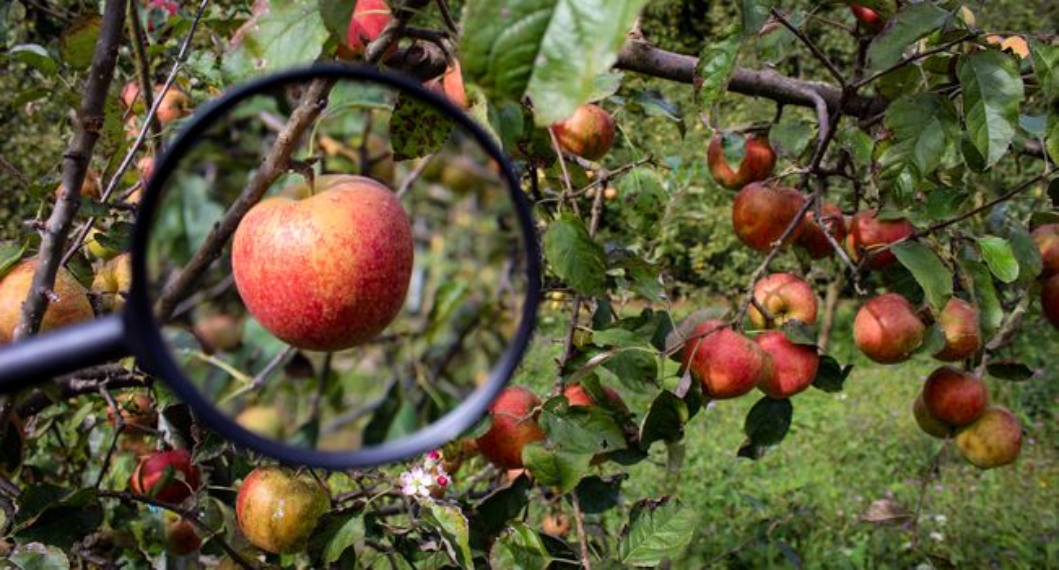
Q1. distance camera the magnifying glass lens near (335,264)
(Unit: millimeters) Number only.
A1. 362

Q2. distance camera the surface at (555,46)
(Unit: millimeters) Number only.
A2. 257

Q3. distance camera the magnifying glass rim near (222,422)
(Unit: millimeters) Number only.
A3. 282

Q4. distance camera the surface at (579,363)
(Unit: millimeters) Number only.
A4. 490

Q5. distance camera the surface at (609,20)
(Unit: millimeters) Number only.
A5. 253

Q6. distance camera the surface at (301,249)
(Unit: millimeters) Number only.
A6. 361

